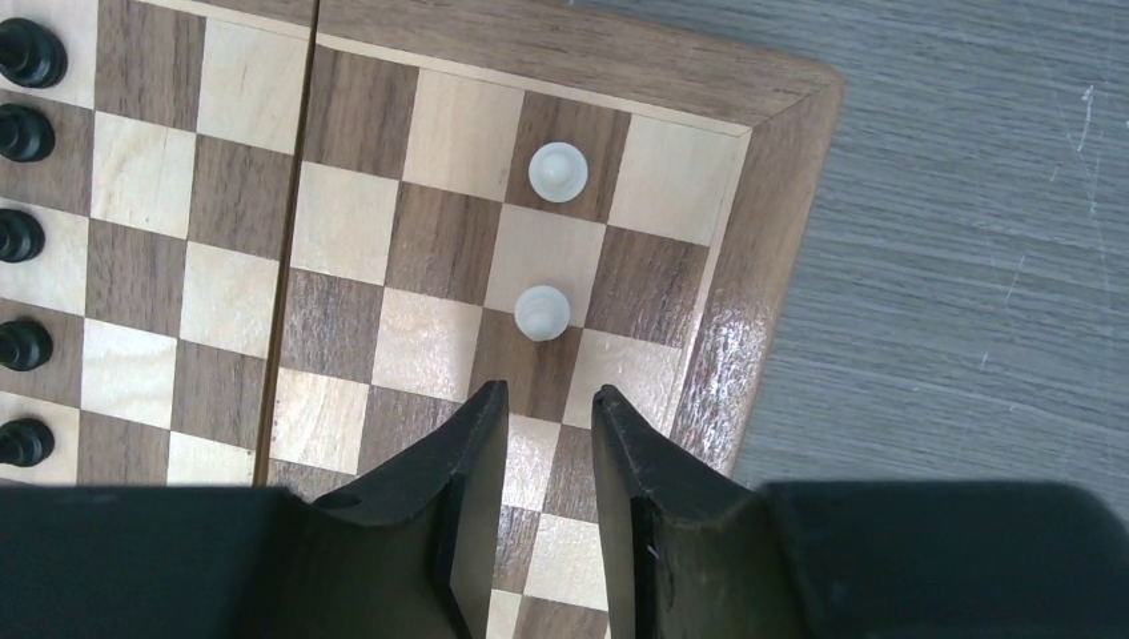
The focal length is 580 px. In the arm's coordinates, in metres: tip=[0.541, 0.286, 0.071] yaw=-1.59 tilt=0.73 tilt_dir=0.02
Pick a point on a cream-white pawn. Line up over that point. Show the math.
Cream-white pawn: pixel (542, 312)
Going straight down, the gripper lands at: (549, 375)
Error right in the image ~ -0.002 m
Error up in the image ~ 0.020 m
Image right, in the arm's axes = (cos(yaw), sin(yaw)) = (cos(-1.59), sin(-1.59)) = (-0.019, -1.000)
Image up, in the arm's axes = (-sin(yaw), cos(yaw)) = (1.000, -0.019)
Move = error right * image right + error up * image up = -0.002 * (-0.019, -1.000) + 0.020 * (1.000, -0.019) = (0.020, 0.002) m
Target = tip + move = (0.541, 0.286) + (0.020, 0.002) = (0.561, 0.288) m
Distance to move = sqrt(0.020**2 + 0.002**2) = 0.02010 m
Already lined up (within 0.02 m)? 0.02010 >= 0.02, so no
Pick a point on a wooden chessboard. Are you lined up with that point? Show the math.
Wooden chessboard: pixel (300, 246)
Going straight down, the gripper lands at: (549, 375)
Error right in the image ~ -0.073 m
Error up in the image ~ 0.039 m
Image right, in the arm's axes = (cos(yaw), sin(yaw)) = (cos(-1.59), sin(-1.59)) = (-0.019, -1.000)
Image up, in the arm's axes = (-sin(yaw), cos(yaw)) = (1.000, -0.019)
Move = error right * image right + error up * image up = -0.073 * (-0.019, -1.000) + 0.039 * (1.000, -0.019) = (0.040, 0.072) m
Target = tip + move = (0.541, 0.286) + (0.040, 0.072) = (0.581, 0.358) m
Distance to move = sqrt(0.040**2 + 0.072**2) = 0.082 m
Lined up (within 0.02 m)? 0.082 >= 0.02, so no
